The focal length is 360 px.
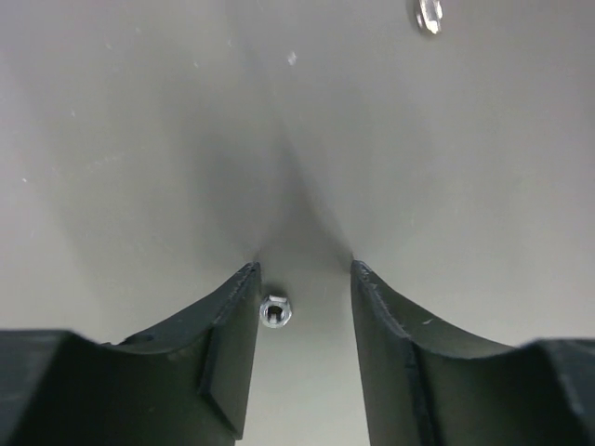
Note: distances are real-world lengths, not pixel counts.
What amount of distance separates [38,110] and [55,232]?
0.154 ft

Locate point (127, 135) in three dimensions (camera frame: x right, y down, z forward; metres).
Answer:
(-0.065, -0.033, 0.134)

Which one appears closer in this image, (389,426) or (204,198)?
(389,426)

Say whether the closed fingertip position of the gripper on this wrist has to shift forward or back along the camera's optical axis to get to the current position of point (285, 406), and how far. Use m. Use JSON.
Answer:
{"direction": "forward", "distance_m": 0.022}

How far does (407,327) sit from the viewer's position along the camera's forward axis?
81mm

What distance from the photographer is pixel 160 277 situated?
0.494ft

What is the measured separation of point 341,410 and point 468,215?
0.11 meters

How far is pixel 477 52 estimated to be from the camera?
13.0 cm

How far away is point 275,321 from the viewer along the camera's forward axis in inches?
6.20

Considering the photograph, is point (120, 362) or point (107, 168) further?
point (107, 168)

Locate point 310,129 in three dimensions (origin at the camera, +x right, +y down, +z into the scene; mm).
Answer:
(3, -35, 135)

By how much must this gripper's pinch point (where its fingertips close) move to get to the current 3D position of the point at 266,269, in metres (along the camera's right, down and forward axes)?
(-0.016, 0.000, 0.002)

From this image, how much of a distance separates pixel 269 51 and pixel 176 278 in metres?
0.10

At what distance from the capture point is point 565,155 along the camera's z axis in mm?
141

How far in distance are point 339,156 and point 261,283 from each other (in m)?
0.06

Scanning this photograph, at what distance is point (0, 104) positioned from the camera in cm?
12.9

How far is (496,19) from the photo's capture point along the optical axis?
127 mm

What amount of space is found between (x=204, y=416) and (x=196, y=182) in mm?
90

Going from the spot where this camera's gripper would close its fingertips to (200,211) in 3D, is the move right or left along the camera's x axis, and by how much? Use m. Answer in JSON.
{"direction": "left", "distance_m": 0.041}

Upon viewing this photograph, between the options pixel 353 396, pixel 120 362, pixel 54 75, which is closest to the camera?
pixel 120 362

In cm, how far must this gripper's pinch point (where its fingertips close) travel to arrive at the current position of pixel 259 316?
2.9

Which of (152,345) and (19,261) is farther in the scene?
(19,261)

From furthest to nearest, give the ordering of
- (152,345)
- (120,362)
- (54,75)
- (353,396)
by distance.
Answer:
(353,396) > (54,75) > (152,345) > (120,362)

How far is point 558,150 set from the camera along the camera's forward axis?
0.462ft

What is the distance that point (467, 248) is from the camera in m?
0.15

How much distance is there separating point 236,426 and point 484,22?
0.15 metres

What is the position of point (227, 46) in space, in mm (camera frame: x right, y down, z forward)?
(-26, -62, 126)
